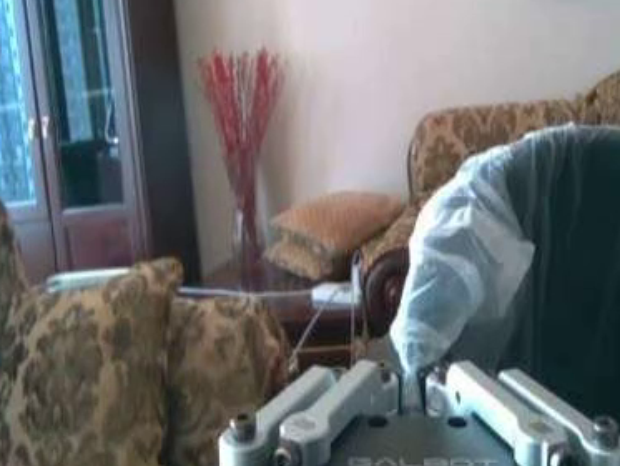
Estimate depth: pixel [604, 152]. 224 millimetres.
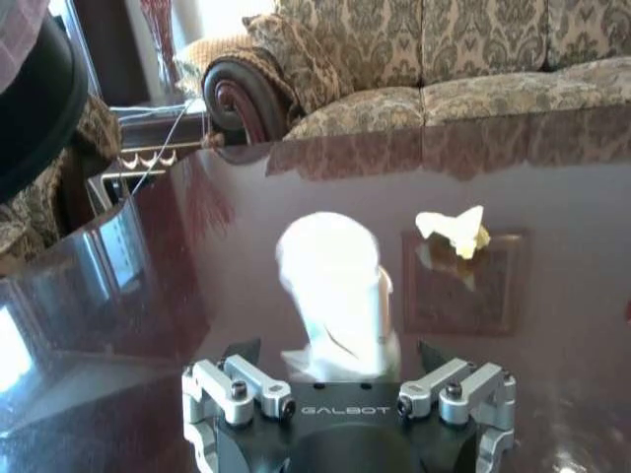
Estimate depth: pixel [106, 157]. 1035 millimetres.
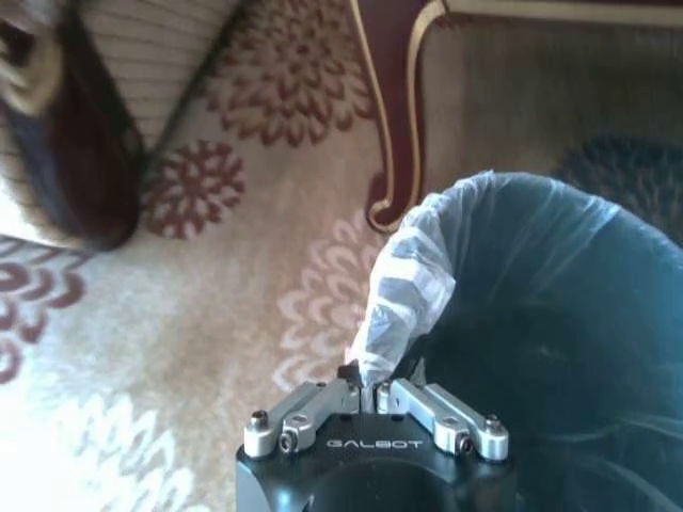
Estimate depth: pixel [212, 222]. 680 millimetres.
